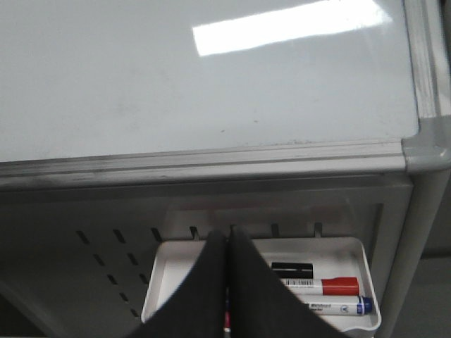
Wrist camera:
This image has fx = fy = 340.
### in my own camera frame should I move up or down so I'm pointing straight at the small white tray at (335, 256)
Down

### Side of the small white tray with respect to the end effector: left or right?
Right

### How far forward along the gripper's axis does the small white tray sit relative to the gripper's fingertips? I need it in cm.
18.0cm

